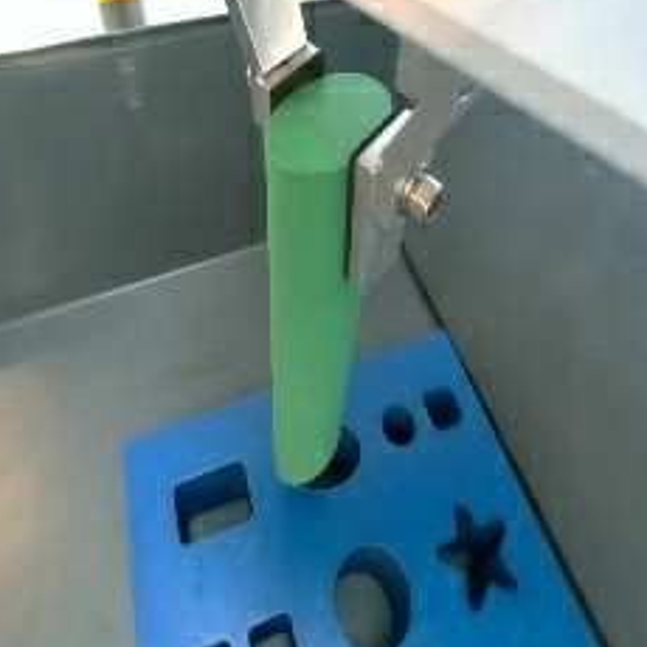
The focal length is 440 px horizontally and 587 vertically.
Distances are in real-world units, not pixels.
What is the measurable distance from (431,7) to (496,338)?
30.5cm

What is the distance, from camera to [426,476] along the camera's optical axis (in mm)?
275

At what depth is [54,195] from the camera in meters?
0.32

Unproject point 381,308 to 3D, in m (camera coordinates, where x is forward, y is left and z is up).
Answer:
(0.396, -0.051, 0.010)

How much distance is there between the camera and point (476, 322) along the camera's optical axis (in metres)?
0.37

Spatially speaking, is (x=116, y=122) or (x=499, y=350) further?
(x=499, y=350)

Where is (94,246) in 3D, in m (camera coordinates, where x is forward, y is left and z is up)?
(0.353, 0.189, 0.048)

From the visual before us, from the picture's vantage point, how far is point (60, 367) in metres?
0.34

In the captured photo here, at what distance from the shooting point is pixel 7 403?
322 millimetres

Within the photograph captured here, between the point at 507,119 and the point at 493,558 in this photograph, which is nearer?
the point at 493,558

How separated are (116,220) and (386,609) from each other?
0.30m

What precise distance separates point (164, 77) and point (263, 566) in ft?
0.86

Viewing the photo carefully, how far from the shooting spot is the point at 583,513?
29.8 centimetres

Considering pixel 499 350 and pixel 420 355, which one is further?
pixel 499 350

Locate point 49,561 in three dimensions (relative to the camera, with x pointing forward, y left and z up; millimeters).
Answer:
(277, 178, -116)

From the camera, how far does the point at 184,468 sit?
10.35 inches

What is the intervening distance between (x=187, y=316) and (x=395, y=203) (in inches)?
11.48

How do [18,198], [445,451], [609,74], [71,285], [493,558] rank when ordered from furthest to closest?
[71,285] → [18,198] → [445,451] → [493,558] → [609,74]

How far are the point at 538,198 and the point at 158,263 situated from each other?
1.039 ft

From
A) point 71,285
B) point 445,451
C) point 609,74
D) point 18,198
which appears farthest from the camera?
point 71,285

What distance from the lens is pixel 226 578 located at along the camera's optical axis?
0.781 ft

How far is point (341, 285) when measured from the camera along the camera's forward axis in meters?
0.14

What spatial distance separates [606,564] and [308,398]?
0.24m
